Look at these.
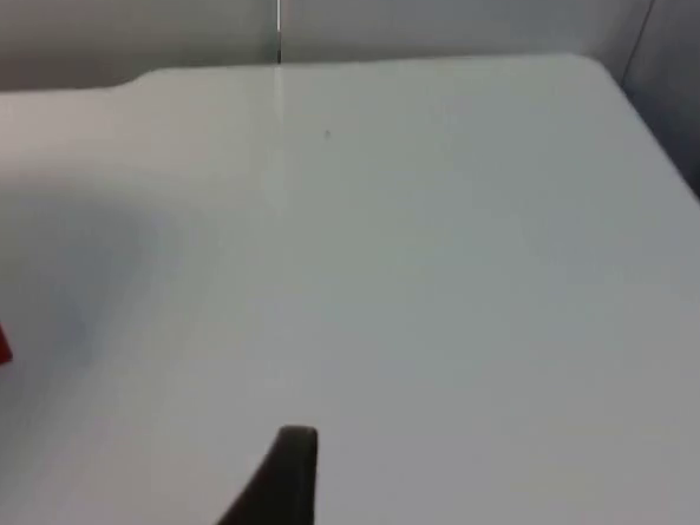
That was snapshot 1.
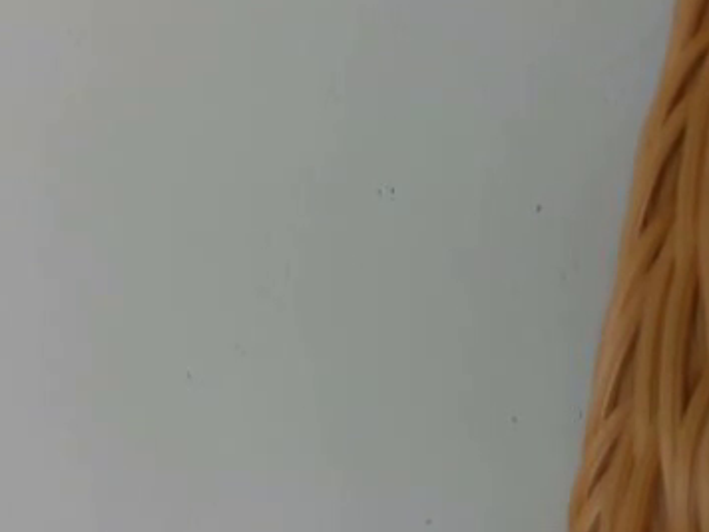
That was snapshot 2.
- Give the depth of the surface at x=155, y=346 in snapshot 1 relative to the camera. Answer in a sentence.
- The depth of the surface at x=155, y=346 in snapshot 1 is 0.506m.
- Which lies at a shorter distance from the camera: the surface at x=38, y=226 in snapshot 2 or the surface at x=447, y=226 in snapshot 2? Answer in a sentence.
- Between the surface at x=38, y=226 in snapshot 2 and the surface at x=447, y=226 in snapshot 2, the one closer to the camera is the surface at x=38, y=226 in snapshot 2.
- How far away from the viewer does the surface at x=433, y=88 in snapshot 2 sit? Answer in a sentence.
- Along the camera's viewing axis, the surface at x=433, y=88 in snapshot 2 is 0.242m out.
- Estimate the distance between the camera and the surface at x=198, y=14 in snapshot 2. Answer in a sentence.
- The camera is separated from the surface at x=198, y=14 in snapshot 2 by 0.219m.
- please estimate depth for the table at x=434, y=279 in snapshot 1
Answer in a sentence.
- Relative to the camera, the table at x=434, y=279 in snapshot 1 sits at a depth of 0.570m.
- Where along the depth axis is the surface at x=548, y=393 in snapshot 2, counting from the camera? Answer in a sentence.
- From the lens, the surface at x=548, y=393 in snapshot 2 is about 0.250m away.
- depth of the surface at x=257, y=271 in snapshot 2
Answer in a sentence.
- The surface at x=257, y=271 in snapshot 2 has a depth from the camera of 0.220m.
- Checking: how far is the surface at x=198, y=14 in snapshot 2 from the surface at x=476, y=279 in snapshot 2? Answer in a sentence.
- The actual distance between the surface at x=198, y=14 in snapshot 2 and the surface at x=476, y=279 in snapshot 2 is close to 0.074m.
